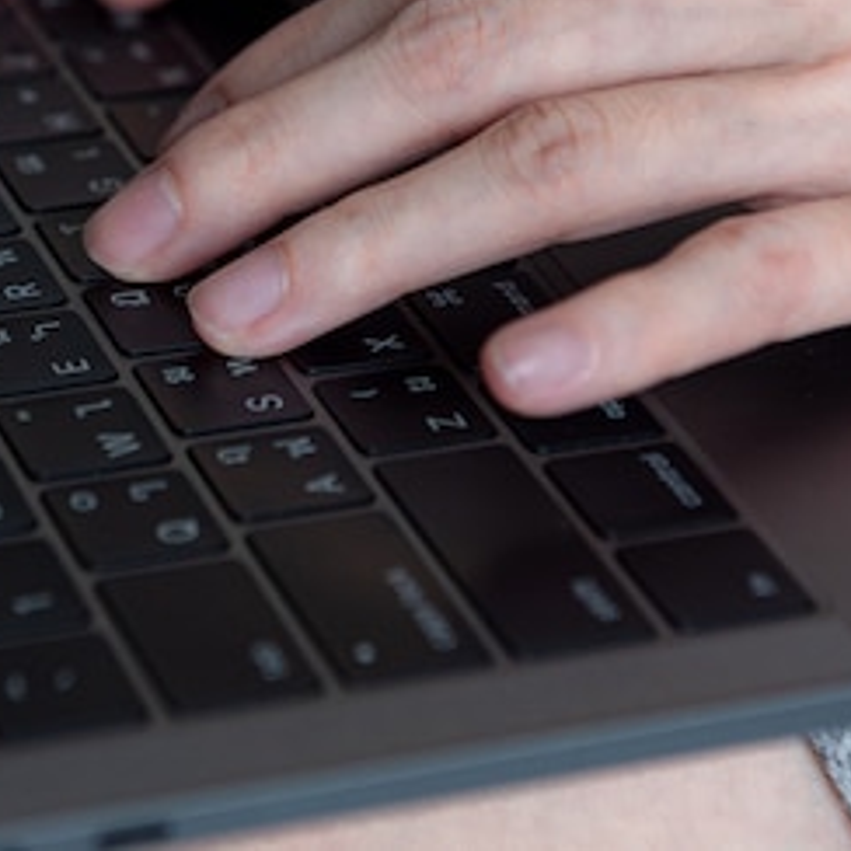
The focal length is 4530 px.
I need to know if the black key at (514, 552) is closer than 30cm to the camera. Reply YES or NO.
NO
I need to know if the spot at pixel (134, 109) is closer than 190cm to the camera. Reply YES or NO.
YES
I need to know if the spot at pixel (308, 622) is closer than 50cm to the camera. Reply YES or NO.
NO
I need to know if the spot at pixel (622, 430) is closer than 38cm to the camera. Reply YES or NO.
NO
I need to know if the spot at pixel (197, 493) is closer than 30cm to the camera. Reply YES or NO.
NO
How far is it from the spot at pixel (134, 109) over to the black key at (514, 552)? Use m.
0.161m
